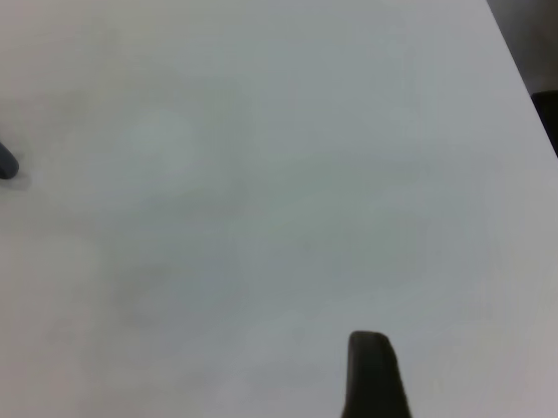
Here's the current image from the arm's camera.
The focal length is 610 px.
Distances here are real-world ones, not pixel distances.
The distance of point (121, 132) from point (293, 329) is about 25.4 centimeters.
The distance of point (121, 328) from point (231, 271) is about 9.8 centimeters.
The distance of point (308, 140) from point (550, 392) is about 28.1 centimeters.
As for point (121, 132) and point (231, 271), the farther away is point (121, 132).
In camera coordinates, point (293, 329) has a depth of 47.5 centimeters.
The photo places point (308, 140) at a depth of 56.3 centimeters.
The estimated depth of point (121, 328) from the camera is 48.4 centimeters.
